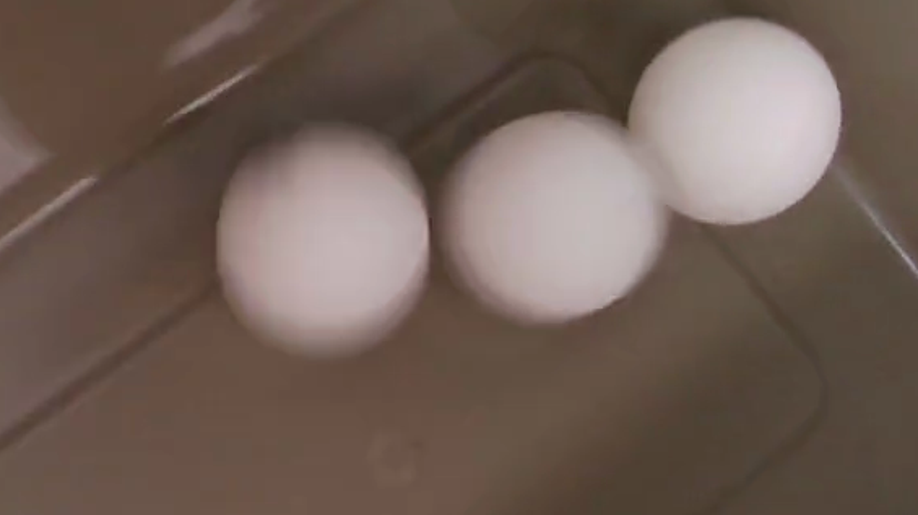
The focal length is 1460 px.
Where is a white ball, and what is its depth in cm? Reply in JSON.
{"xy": [740, 108], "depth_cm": 27.1}
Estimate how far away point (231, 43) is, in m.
0.295
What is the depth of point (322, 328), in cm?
26.2
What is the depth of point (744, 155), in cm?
27.2
